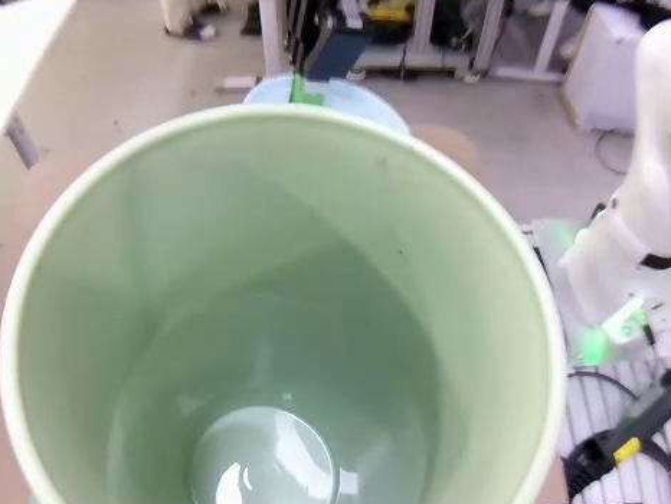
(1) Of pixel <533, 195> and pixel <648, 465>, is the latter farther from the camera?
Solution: No.
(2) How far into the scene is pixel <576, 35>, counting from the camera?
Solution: Roughly 214 centimeters.
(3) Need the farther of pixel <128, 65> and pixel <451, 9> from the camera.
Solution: Pixel <128, 65>.
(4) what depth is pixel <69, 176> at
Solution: Roughly 61 centimeters.
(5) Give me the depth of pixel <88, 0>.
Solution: Roughly 263 centimeters.
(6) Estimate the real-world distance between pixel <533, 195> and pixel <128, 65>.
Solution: Roughly 182 centimeters.
